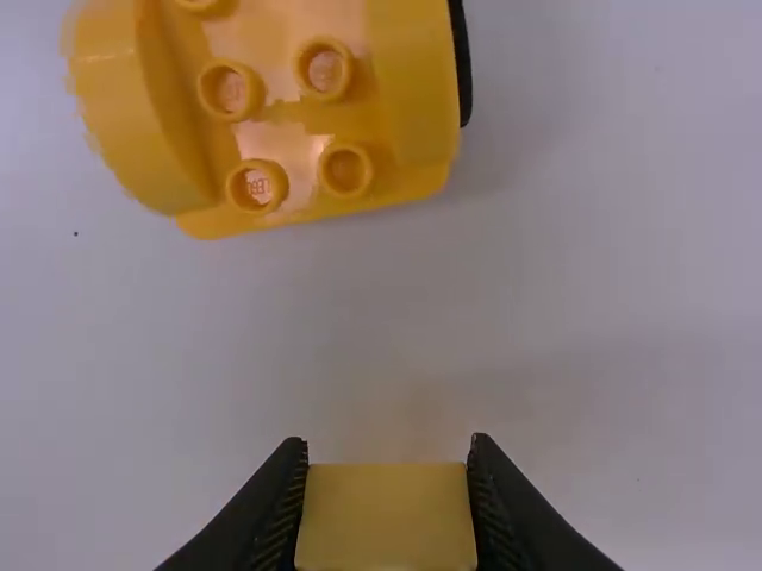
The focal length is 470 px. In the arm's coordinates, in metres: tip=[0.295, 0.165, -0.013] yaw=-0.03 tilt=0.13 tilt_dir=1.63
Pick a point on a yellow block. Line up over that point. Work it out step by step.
Yellow block: at (387, 519)
Spot straight below the gripper: (385, 462)
Offset right in the image: about 0.000 m
Offset up in the image: about -0.001 m
Image right, in the arm's axes = (cos(yaw), sin(yaw)) = (cos(-0.03), sin(-0.03)) = (1.000, -0.030)
Image up, in the arm's axes = (-sin(yaw), cos(yaw)) = (0.030, 1.000)
Move = offset right * image right + offset up * image up = 0.000 * (1.000, -0.030) + (-0.001) * (0.030, 1.000) = (0.000, -0.001) m
Goal = tip + move = (0.295, 0.165) + (0.000, -0.001) = (0.295, 0.164) m
Distance to move = sqrt(0.000^2 + (-0.001)^2) = 0.001 m
Lined up before the move (within 0.02 m)? 0.001 < 0.02, so yes
